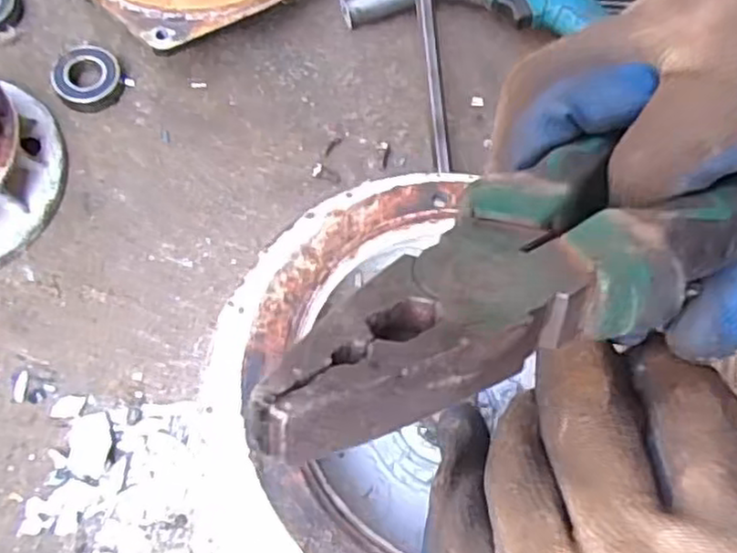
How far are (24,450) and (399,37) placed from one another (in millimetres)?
422

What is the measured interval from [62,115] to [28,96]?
0.089 ft

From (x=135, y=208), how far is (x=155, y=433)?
168mm

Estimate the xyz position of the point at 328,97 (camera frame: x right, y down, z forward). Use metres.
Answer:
(-0.032, -0.144, 0.576)

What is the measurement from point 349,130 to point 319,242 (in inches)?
14.02

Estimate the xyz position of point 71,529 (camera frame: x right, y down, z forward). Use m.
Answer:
(-0.186, 0.158, 0.450)

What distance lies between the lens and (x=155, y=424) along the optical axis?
473mm

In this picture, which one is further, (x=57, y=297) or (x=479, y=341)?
(x=57, y=297)

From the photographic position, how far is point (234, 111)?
56.5 cm

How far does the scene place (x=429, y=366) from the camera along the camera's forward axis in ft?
0.362

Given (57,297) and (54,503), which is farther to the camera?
(57,297)

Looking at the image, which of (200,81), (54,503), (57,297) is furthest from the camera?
(200,81)

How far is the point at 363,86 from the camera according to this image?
58.4cm

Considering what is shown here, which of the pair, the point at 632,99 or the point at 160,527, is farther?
the point at 160,527

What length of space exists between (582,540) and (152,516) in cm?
35.7

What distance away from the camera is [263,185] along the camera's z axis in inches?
21.46

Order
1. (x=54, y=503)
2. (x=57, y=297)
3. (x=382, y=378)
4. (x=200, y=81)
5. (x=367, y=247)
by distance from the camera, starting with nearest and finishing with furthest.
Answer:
1. (x=382, y=378)
2. (x=367, y=247)
3. (x=54, y=503)
4. (x=57, y=297)
5. (x=200, y=81)

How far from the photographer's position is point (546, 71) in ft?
0.599

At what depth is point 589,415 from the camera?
17.3 cm

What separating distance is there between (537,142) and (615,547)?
0.099 metres

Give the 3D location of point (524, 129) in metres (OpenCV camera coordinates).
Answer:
(0.040, -0.038, 0.186)

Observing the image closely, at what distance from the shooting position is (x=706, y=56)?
16.3cm

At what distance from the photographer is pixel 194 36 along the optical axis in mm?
533
